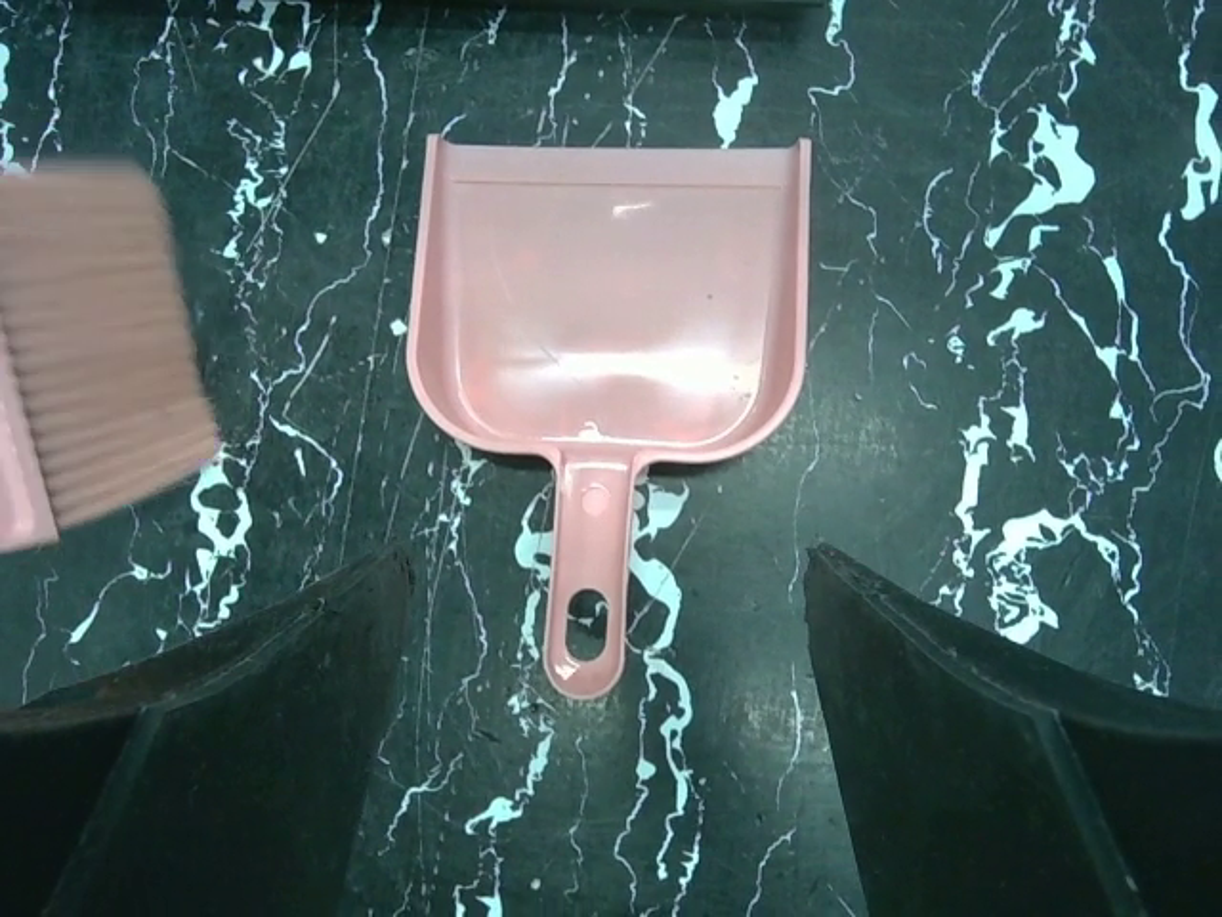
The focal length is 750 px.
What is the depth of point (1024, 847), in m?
0.070
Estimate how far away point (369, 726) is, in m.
0.126
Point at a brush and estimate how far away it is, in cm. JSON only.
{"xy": [107, 425], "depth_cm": 26.0}
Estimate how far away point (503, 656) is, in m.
0.284
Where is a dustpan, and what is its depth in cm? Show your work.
Pixel: (608, 323)
Edges: (603, 692), (609, 150)
Size in the image = √((609 − 603)² + (692 − 150)²) = 542 px
Physical size ≈ 20.2 cm
Distance from the camera = focal length × physical size / size in the image = 750 × 20.2 / 542 = 28.0 cm
